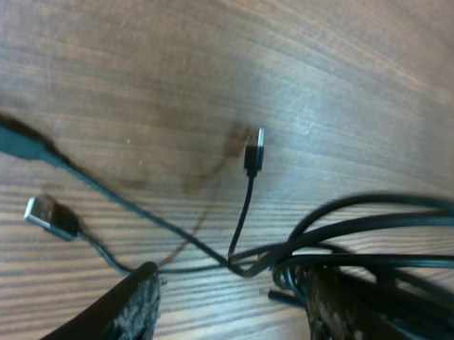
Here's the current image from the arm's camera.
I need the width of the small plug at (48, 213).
0.015 meters
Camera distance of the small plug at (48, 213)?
0.165 meters
